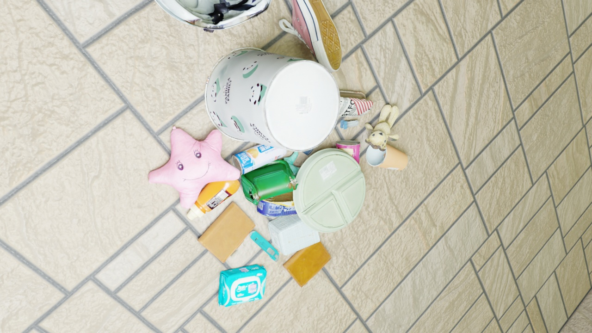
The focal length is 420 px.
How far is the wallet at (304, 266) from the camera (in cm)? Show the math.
Edge pixels: (291, 276), (324, 246)
Physical size across the line of sight ≈ 13.0 cm
Size in the image = √((324 − 291)² + (276 − 246)²) = 45 px
Depth = focal length × physical size / size in the image = 420 × 13.0 / 45 = 121.3 cm
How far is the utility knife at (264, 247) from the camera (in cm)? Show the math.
Edge pixels: (251, 231), (278, 258)
Physical size across the line of sight ≈ 10.5 cm
Size in the image = √((278 − 251)² + (258 − 231)²) = 38 px
Depth = focal length × physical size / size in the image = 420 × 10.5 / 38 = 116.1 cm
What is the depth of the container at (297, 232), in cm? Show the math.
Edge pixels: (277, 250), (317, 231)
Physical size across the line of sight ≈ 12.0 cm
Size in the image = √((317 − 277)² + (250 − 231)²) = 44 px
Depth = focal length × physical size / size in the image = 420 × 12.0 / 44 = 114.5 cm
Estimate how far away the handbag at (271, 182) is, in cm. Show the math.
Edge pixels: (243, 193), (295, 174)
Physical size across the line of sight ≈ 13.8 cm
Size in the image = √((295 − 243)² + (193 − 174)²) = 55 px
Depth = focal length × physical size / size in the image = 420 × 13.8 / 55 = 105.4 cm
